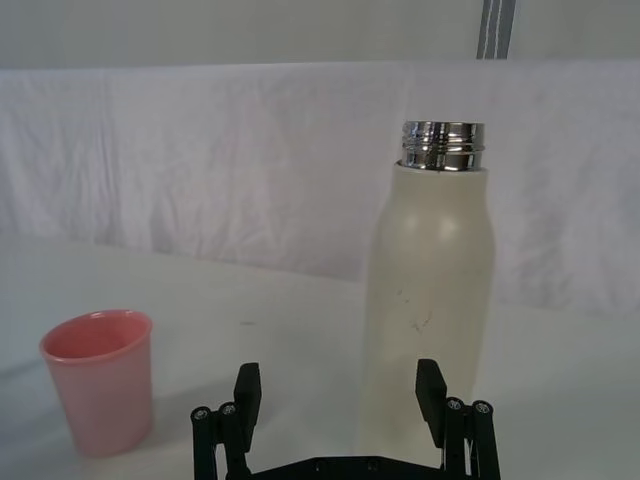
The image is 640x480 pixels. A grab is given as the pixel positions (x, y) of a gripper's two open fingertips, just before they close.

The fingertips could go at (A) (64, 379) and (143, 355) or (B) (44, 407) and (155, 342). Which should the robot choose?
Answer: B

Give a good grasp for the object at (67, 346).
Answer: [[28, 388], [171, 349]]

